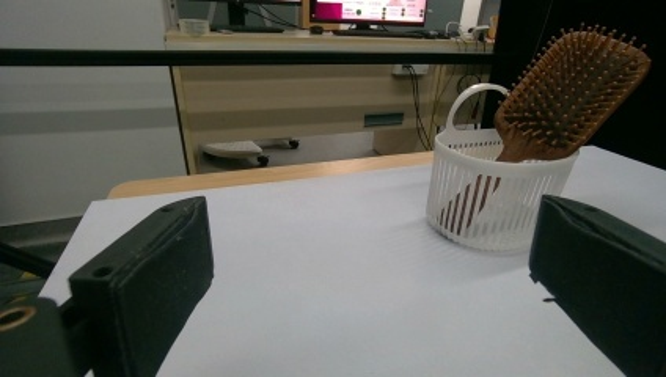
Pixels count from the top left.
[request] how much further back is the surface at (209, 121) compared to the surface at (410, 270)
Round it.
[reply] 1.1 m
[request] Hey, which is nearer the camera, the basket at (487, 204) or the surface at (58, 101)?
[reply] the basket at (487, 204)
[request] Is the surface at (181, 266) at less than 0.1 m from the camera? Yes or no?
[reply] yes
[request] how far away is the surface at (139, 162) from the camera in this shot
Round it.
[reply] 1.3 m
